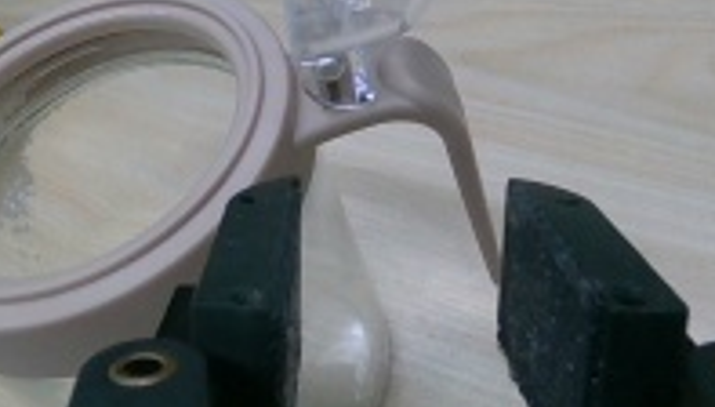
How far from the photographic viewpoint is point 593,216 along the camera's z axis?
3.59 inches

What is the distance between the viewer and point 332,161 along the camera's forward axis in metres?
0.25

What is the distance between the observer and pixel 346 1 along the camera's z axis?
0.12 m

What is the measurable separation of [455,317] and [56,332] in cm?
11.4

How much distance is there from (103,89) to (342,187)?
3.52 inches

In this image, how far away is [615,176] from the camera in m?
0.22

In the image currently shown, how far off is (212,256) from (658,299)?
0.04 meters

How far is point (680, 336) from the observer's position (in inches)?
2.88

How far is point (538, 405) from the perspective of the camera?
0.297 feet

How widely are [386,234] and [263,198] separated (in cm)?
13.2

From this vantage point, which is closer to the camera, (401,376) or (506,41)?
(401,376)

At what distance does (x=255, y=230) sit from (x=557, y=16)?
0.20 metres

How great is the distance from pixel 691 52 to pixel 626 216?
0.214 ft

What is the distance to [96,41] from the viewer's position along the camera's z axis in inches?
6.44

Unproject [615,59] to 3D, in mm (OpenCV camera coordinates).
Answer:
(80, -45, 247)

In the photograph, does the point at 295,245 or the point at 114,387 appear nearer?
the point at 114,387

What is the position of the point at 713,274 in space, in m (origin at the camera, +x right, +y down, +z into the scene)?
(0.088, 0.017, 0.197)

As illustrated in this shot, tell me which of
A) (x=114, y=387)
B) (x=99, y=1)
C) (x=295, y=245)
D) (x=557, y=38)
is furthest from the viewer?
(x=557, y=38)

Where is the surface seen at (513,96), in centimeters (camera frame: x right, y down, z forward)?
(4.9, -3.3, 24.7)

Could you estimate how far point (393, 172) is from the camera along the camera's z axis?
23.9 cm

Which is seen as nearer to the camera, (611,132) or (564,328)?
(564,328)

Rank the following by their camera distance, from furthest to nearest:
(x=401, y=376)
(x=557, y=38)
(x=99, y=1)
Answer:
(x=557, y=38) → (x=401, y=376) → (x=99, y=1)

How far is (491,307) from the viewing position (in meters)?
0.20
